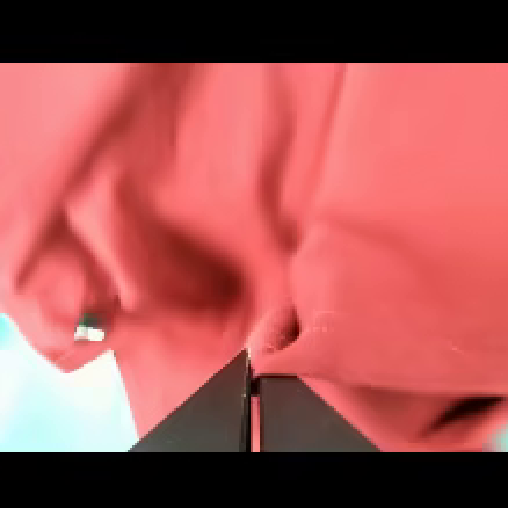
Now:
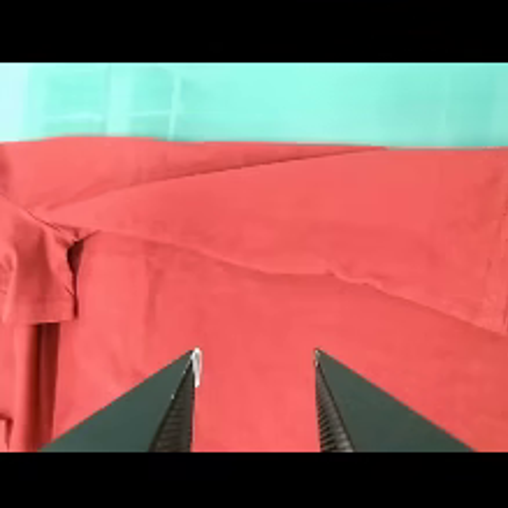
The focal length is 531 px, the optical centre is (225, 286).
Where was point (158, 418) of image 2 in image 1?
on the gripper
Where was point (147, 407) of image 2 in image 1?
on the gripper
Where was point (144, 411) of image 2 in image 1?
on the gripper
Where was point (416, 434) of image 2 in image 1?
on the gripper
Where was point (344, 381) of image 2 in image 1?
on the gripper
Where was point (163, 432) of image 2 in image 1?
on the gripper
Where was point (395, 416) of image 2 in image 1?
on the gripper
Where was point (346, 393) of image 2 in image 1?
on the gripper
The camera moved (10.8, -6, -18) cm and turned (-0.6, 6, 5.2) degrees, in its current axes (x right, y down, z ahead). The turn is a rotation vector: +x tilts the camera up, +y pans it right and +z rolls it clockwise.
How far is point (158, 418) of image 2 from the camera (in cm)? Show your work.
Same point in image 1: it moves with the camera, so can't triangulate
Estimated depth: about 11.9 cm
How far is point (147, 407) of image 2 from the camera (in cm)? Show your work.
Same point in image 1: it moves with the camera, so can't triangulate
Estimated depth: about 12.3 cm
